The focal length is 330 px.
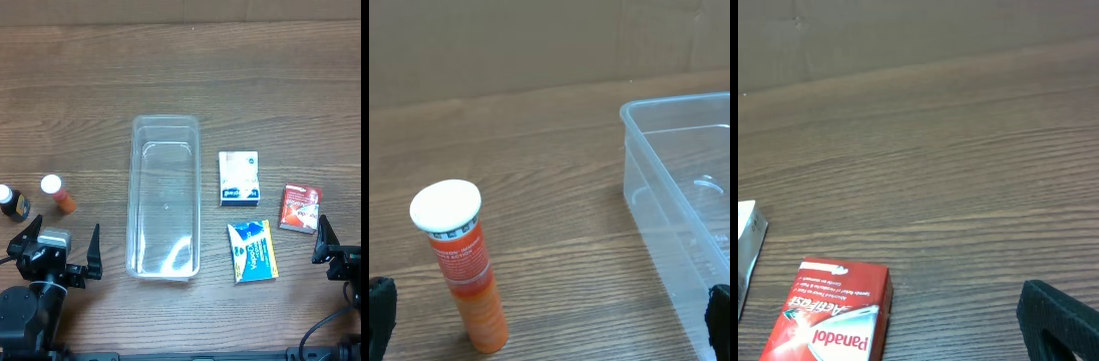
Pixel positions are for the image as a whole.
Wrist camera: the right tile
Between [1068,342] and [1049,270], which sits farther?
[1049,270]

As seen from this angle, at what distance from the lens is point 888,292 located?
0.788 ft

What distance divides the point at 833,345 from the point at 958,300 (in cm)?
10.3

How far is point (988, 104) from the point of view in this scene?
1.537ft

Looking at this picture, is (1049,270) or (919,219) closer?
(1049,270)

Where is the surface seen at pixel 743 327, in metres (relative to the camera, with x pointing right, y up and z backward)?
(-0.137, -0.116, -0.235)

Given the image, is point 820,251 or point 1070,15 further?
point 1070,15

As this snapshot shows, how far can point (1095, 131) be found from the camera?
1.332ft

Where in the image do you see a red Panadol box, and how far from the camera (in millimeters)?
[832, 313], 206 millimeters

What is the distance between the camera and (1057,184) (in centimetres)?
34.2

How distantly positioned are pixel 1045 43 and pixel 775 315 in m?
0.60

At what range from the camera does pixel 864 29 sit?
54.6 centimetres

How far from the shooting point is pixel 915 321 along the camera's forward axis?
0.24 metres

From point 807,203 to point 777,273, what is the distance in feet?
0.29

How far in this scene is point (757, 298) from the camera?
254 mm

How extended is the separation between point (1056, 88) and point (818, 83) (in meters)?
0.38

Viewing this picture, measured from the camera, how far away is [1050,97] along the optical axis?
1.548 feet

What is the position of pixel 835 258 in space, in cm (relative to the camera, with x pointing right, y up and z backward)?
(-7.4, -7.0, -28.3)
